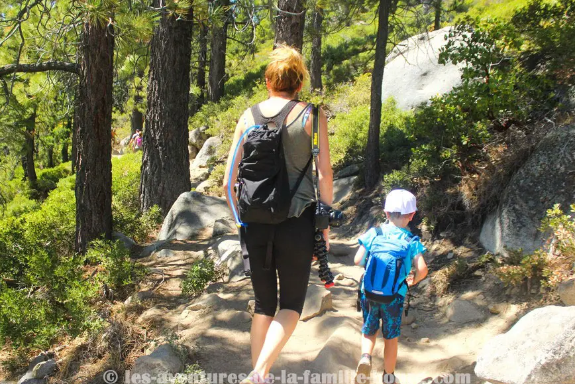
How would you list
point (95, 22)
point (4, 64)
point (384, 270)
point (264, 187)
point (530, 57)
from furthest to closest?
1. point (4, 64)
2. point (530, 57)
3. point (95, 22)
4. point (384, 270)
5. point (264, 187)

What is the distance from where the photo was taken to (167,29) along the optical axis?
7673mm

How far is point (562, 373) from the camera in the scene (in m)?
3.05

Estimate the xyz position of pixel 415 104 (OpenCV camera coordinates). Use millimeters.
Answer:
(2563, -1748, 9556)

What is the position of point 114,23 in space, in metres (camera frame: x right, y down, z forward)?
(-1.81, -1.77, 5.02)

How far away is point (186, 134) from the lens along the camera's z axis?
26.6 ft

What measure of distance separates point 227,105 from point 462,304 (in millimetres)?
12667

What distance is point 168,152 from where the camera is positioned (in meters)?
7.98

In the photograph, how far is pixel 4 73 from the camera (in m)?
6.58

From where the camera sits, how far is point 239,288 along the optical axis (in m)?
4.82

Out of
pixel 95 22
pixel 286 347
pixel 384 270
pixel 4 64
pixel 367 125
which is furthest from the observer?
pixel 4 64

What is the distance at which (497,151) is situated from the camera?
5.29 m

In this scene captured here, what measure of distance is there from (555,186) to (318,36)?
4.69 m

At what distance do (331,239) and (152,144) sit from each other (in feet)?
11.1

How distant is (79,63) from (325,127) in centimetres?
409

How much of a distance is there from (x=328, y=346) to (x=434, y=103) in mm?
3481

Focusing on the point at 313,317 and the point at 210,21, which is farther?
the point at 210,21

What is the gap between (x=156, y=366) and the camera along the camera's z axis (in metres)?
3.41

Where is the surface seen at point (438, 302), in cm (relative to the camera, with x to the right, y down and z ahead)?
(148, 108, 469)

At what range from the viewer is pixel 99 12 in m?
4.69

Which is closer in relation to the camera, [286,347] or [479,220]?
[286,347]

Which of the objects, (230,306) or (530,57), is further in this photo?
(530,57)

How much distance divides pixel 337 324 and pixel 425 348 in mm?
754
